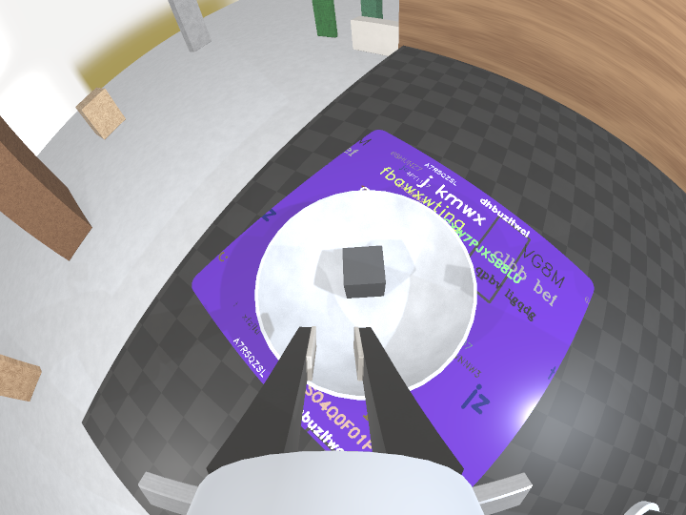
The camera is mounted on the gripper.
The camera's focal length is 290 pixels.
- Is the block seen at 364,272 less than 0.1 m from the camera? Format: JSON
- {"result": false}
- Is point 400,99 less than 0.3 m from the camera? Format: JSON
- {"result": false}
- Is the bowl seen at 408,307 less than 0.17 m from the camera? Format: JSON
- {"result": false}
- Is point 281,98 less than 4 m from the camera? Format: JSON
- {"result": true}
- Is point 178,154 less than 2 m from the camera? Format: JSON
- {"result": true}
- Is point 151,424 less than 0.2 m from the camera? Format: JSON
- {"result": false}
